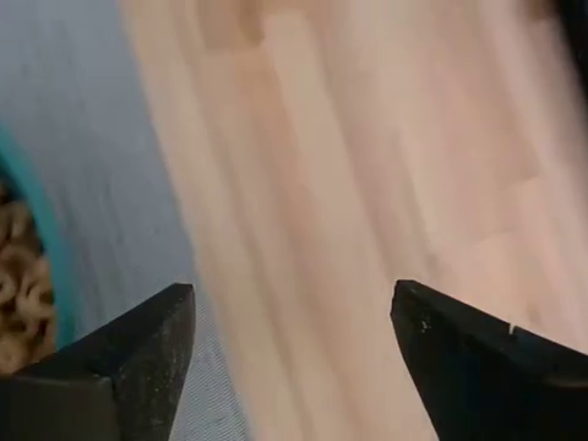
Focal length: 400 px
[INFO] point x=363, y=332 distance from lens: 18.2cm.
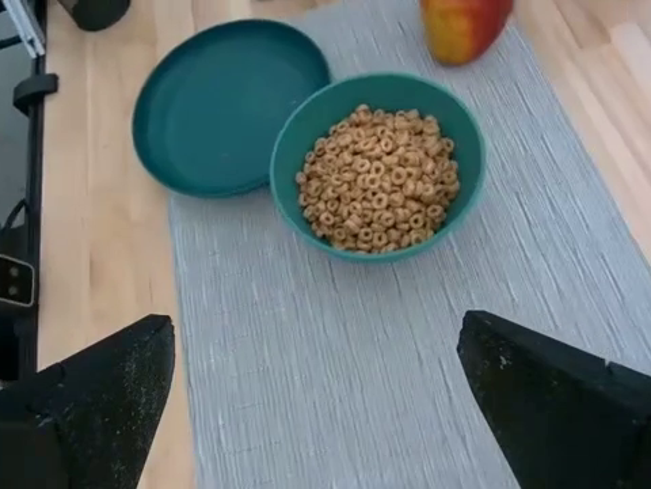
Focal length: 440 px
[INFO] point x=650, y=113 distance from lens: 38.0cm.
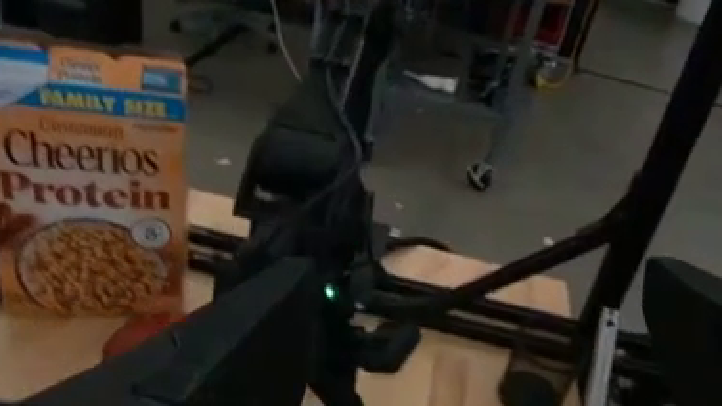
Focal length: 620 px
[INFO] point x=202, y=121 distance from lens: 313.3cm.
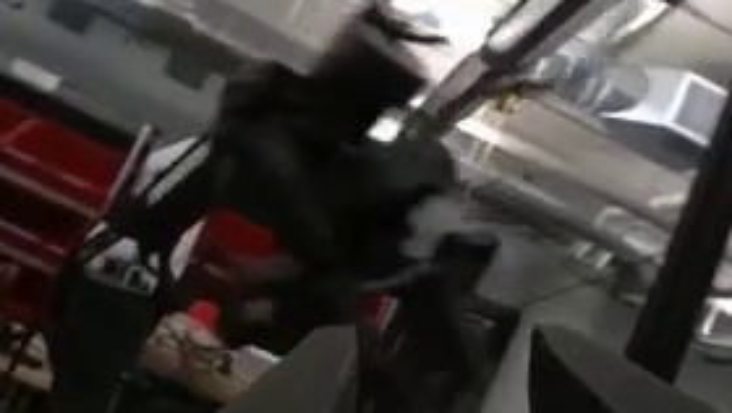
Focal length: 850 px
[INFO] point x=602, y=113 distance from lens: 381.0cm.
